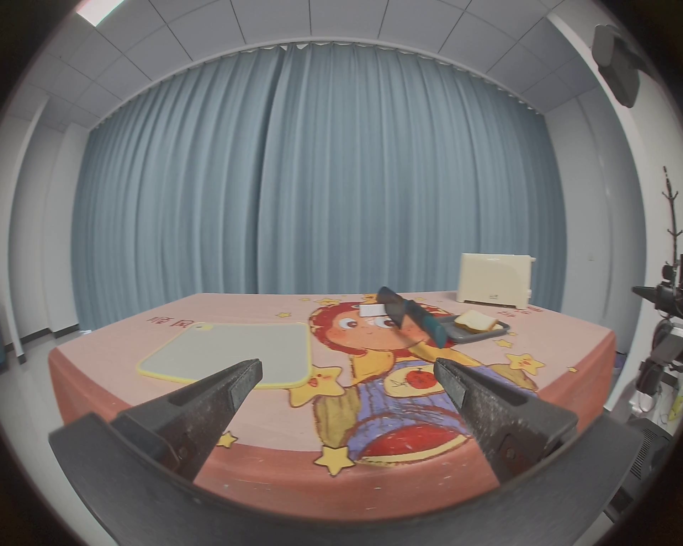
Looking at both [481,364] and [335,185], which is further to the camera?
[335,185]

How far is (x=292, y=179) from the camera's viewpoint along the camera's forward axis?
42.63 inches

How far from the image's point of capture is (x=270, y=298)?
609 mm

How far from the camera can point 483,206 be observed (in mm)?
1199

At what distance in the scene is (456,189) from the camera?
1.179 m

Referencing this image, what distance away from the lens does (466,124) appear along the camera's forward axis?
3.686 ft

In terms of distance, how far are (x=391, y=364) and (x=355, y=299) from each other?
380mm

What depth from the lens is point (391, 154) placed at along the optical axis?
1.113 m

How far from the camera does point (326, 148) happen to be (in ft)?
3.544

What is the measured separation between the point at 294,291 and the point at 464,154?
166.2 centimetres

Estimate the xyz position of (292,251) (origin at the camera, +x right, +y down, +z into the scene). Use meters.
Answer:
(-0.305, -0.133, 1.128)

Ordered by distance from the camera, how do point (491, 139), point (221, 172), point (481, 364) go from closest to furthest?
point (481, 364)
point (221, 172)
point (491, 139)

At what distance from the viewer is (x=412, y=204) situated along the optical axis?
3.802ft

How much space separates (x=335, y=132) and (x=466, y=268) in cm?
118.4

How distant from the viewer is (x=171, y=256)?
1.096 metres

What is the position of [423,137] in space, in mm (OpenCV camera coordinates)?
(609, -1011, 1115)

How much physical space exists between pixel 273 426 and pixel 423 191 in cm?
139.8

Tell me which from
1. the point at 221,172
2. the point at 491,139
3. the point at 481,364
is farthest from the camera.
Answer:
the point at 491,139

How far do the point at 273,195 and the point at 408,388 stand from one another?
4.016ft

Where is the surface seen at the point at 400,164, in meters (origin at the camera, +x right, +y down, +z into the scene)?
(0.402, -0.743, 1.130)

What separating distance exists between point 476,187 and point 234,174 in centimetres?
179.0

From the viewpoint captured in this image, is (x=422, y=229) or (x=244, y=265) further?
(x=422, y=229)
